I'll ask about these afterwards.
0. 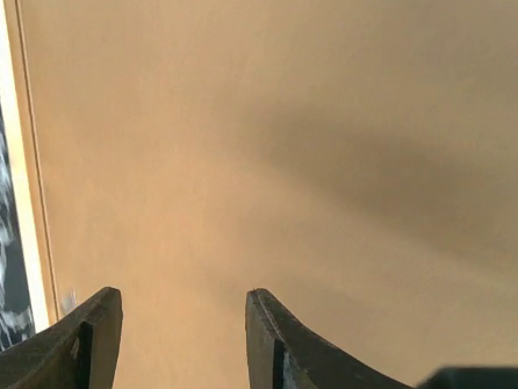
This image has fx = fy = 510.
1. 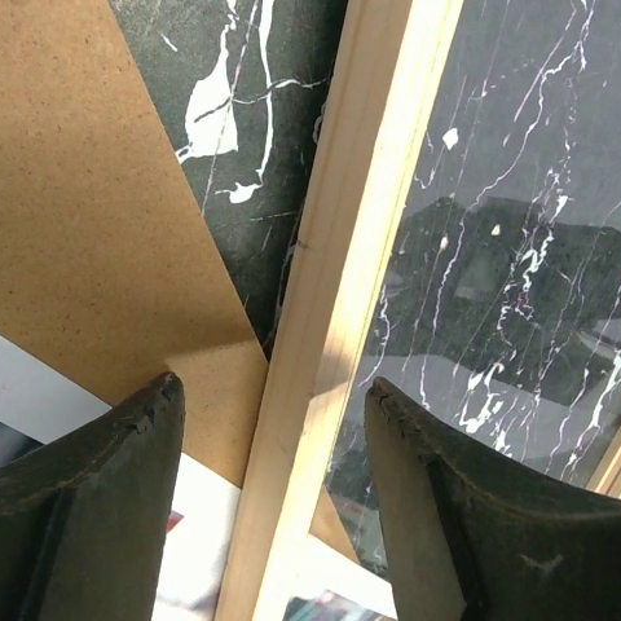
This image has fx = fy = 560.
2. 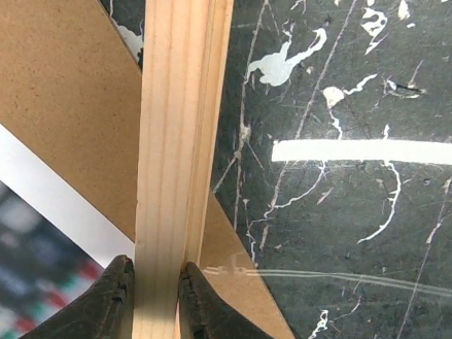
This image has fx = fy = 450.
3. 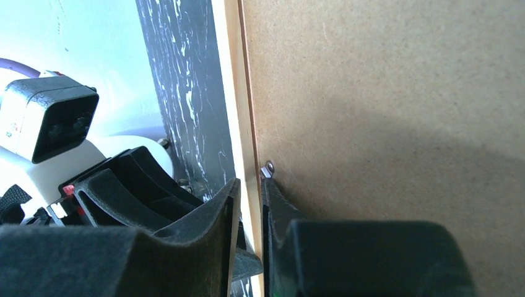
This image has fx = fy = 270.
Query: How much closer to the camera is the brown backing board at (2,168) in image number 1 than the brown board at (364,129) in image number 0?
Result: 7.4 cm
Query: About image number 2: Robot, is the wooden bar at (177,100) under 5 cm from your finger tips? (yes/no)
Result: no
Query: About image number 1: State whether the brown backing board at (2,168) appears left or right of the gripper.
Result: left
